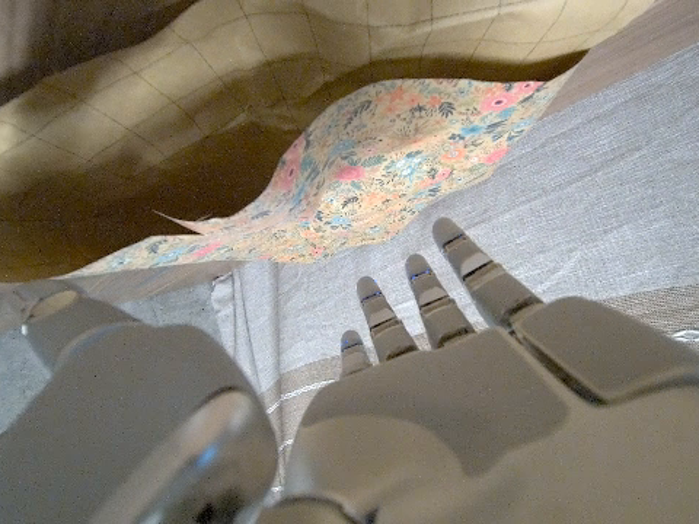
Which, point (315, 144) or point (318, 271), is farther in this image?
point (318, 271)

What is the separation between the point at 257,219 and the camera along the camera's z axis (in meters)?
0.17

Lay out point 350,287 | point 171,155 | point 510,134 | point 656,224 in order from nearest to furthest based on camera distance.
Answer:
point 171,155 → point 510,134 → point 656,224 → point 350,287

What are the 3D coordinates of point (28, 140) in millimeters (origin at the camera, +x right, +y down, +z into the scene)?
(-133, -46, 141)

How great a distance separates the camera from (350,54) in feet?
0.48

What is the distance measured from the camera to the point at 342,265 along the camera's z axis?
2.189ft

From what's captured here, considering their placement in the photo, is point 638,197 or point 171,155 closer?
point 171,155

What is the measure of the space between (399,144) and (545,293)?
0.34 meters

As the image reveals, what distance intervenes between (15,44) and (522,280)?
50.0cm

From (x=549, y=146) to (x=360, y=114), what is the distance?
0.35 meters

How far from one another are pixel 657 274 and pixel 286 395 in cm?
77.4

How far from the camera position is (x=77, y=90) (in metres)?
0.13

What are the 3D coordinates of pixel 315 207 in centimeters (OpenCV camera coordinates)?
(-2.8, -4.1, 26.7)

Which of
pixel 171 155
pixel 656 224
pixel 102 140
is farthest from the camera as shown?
pixel 656 224

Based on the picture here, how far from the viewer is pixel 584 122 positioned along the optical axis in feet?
1.26

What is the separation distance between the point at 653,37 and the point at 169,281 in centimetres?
84.2

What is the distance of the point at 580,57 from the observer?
0.15 m

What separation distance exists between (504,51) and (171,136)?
17.1 cm

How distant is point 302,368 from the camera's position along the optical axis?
792mm

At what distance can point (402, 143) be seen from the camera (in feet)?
0.71

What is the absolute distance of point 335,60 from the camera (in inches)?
6.08

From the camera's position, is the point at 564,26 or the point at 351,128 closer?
the point at 564,26

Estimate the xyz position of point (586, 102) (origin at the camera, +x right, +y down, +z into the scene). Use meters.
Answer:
(0.284, -0.176, 0.383)
